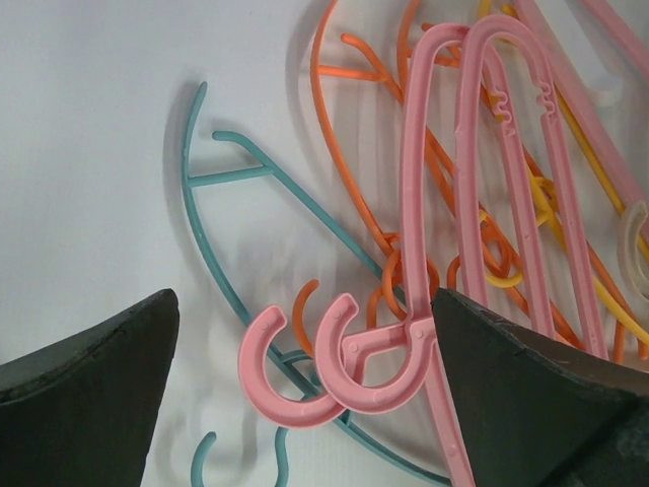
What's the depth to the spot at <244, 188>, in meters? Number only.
0.303
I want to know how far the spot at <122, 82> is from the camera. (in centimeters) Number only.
28.9
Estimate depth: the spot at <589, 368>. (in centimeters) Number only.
8.0
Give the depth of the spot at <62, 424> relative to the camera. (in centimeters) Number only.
7.8
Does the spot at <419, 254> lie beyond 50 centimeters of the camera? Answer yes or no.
no
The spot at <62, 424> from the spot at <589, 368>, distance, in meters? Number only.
0.098
